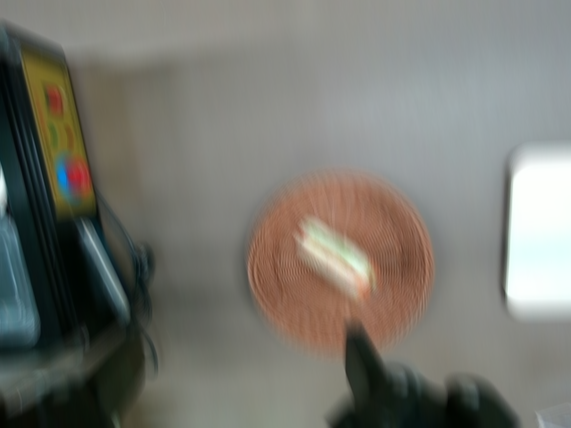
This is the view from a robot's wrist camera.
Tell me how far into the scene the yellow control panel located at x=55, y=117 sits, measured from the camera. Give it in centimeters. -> 53.4 centimetres
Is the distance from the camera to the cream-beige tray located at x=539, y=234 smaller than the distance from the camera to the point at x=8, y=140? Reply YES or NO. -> NO
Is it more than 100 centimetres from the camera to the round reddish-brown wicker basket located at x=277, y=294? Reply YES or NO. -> NO
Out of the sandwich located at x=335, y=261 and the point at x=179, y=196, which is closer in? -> The sandwich located at x=335, y=261
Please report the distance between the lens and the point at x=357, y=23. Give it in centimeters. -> 54.7 centimetres
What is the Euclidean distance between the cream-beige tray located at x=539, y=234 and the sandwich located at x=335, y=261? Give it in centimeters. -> 35.5 centimetres
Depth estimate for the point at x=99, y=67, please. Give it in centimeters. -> 58.7 centimetres
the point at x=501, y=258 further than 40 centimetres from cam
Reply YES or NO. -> YES
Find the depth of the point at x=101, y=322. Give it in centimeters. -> 58.1 centimetres
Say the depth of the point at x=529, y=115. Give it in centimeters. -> 54.8 centimetres
